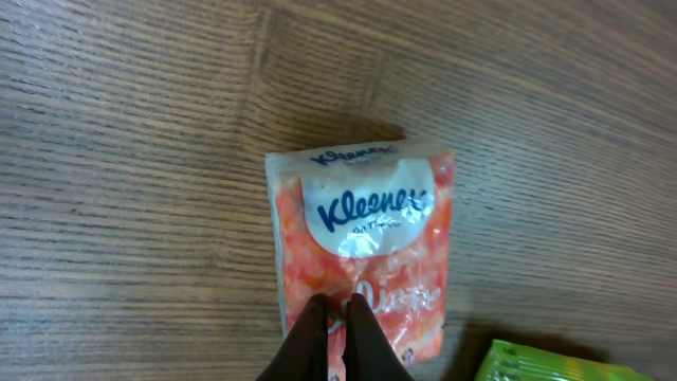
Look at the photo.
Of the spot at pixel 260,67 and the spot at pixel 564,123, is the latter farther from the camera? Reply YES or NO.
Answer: YES
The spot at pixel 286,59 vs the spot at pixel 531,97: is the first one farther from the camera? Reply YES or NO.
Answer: NO
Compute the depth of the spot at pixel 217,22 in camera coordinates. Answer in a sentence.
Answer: The camera is 9.4 cm from the spot at pixel 217,22.
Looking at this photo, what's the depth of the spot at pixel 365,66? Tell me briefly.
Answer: 11.0 cm.
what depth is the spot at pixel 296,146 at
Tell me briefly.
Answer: Roughly 11.0 cm.
